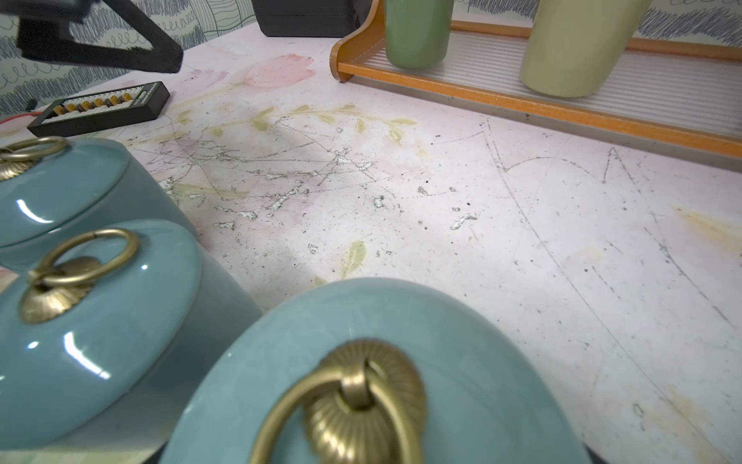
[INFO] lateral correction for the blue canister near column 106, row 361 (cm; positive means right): -8
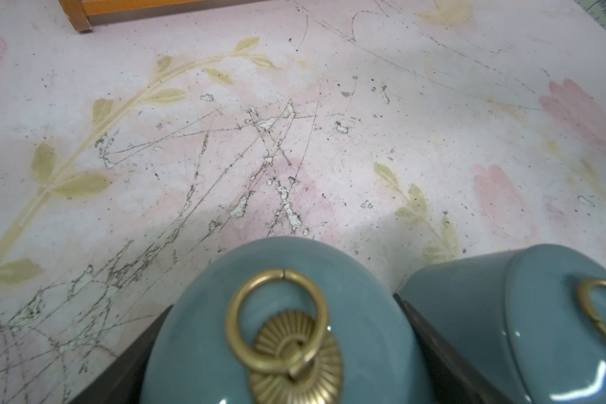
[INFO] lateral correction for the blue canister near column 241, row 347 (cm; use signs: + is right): -1
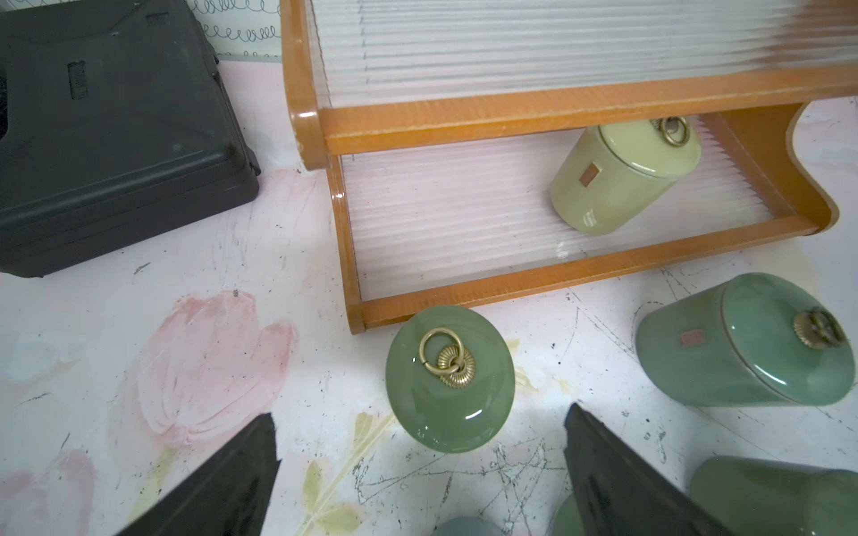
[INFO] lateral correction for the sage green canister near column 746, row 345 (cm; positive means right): 20
